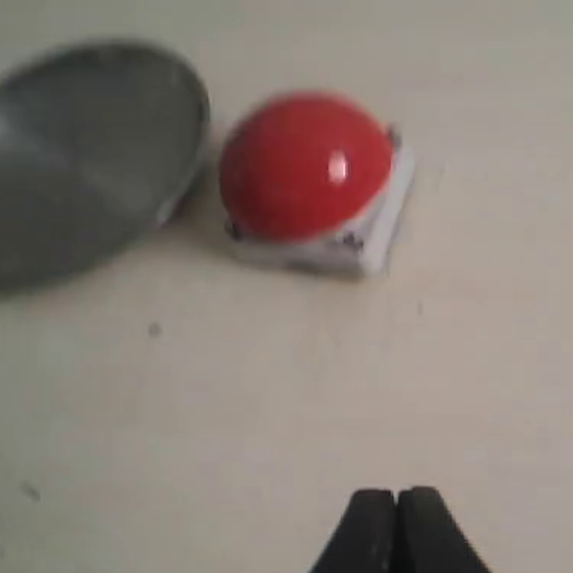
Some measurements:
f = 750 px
Input: In gripper coordinates, how is the red button offset from the fingertips in millimeters? Tell me briefly.
Output: 36 millimetres to the left, 28 millimetres up and 259 millimetres forward.
